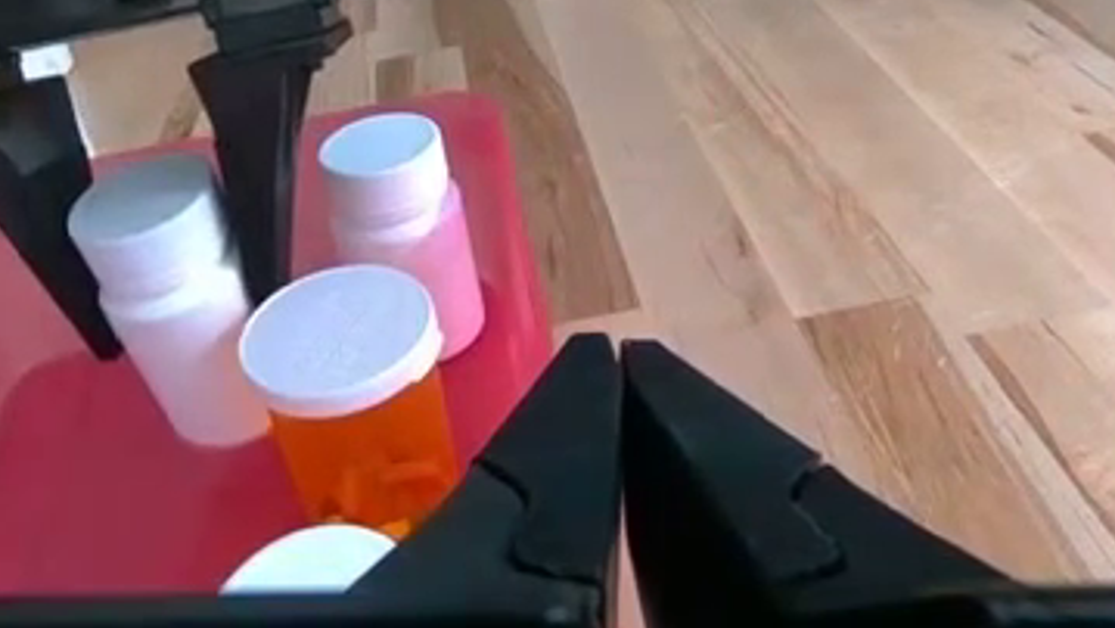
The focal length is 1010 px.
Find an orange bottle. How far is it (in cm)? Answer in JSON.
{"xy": [340, 340], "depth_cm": 22.8}
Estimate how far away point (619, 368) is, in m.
0.093
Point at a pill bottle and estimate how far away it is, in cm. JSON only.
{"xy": [147, 219], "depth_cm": 23.2}
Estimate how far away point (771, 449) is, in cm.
7.5
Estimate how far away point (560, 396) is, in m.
0.086
